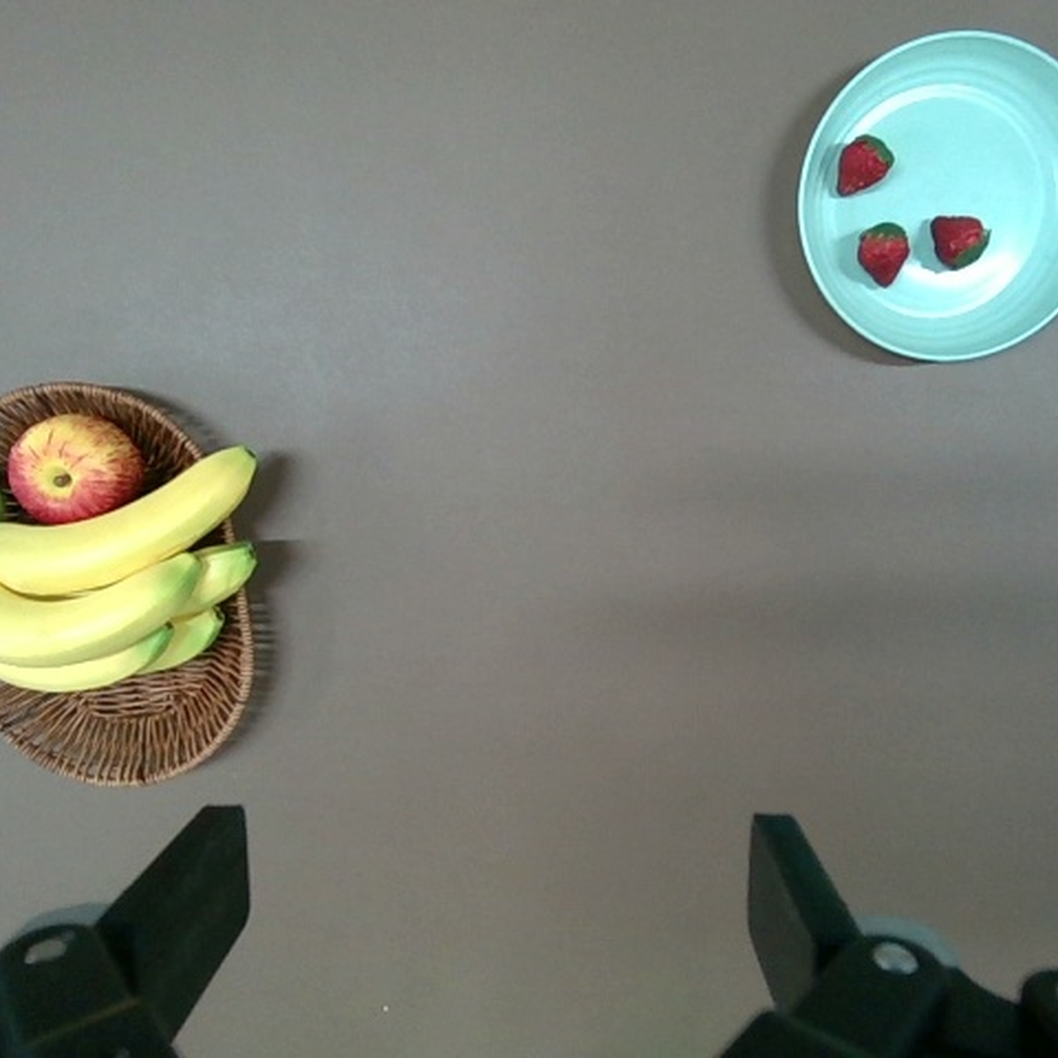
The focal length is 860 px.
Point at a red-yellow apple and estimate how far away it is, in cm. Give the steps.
Position in the image: (73, 463)
Endpoints: (57, 415), (90, 516)
Size in the image = sqrt((90 - 57)^2 + (516 - 415)^2) = 106 px
True size: about 6.4 cm
Depth = focal length * true size / size in the image = 860 * 6.4 / 106 = 51.9 cm
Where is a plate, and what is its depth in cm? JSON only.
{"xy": [990, 126], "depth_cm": 54.6}
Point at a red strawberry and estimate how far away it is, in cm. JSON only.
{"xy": [867, 159], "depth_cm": 52.4}
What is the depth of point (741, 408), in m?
0.580
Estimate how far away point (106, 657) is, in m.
0.519
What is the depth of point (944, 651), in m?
0.607
